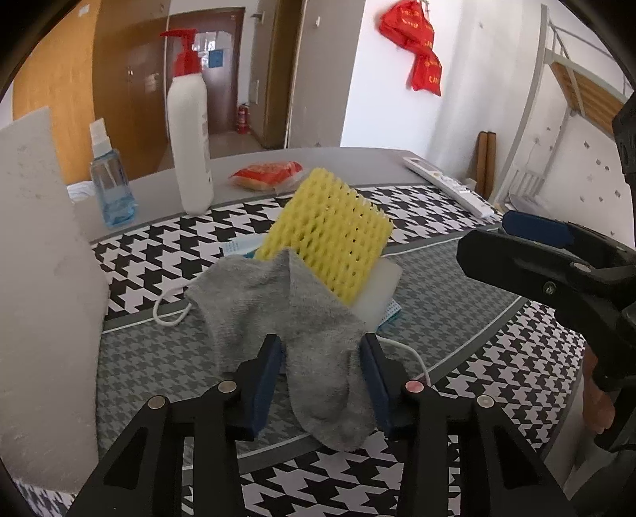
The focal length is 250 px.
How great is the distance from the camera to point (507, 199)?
1126 millimetres

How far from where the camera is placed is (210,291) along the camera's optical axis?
13.8cm

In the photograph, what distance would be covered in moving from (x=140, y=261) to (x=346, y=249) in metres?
0.182

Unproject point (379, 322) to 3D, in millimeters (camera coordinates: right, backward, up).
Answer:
(39, -157, -30)

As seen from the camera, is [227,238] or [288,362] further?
[227,238]

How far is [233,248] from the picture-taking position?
18.9cm

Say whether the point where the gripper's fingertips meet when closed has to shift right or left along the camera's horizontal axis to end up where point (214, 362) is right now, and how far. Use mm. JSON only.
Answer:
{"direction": "left", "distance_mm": 64}

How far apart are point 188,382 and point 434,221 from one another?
30.5cm

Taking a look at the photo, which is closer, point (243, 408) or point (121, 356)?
point (243, 408)

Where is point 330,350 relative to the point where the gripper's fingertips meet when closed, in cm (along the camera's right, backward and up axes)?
(0.5, 1.8, 0.0)

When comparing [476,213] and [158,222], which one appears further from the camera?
[476,213]

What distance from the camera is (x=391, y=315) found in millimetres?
166

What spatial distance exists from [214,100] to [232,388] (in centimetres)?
378.8

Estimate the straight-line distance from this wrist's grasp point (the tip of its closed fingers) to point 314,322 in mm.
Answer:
17

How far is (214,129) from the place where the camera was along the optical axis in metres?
2.852

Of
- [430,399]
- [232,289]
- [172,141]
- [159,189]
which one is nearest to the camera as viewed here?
[430,399]

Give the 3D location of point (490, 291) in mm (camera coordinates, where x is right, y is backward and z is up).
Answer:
(174, -206, -15)

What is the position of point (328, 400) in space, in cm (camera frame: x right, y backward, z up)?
(0.4, -10.6, -5.8)

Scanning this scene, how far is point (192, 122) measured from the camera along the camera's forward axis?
6.48 inches

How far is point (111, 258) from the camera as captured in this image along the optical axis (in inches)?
6.91

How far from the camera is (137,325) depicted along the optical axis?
0.138m

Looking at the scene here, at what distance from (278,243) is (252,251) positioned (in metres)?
0.028

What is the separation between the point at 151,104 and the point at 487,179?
3.368 m

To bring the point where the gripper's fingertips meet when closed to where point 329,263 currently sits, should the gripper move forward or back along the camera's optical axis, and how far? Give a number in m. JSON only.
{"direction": "forward", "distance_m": 0.021}

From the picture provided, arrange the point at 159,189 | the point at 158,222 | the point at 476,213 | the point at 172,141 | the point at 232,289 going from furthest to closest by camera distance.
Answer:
the point at 476,213 → the point at 159,189 → the point at 158,222 → the point at 172,141 → the point at 232,289

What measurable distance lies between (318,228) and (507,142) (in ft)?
8.250

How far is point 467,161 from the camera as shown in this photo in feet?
5.554
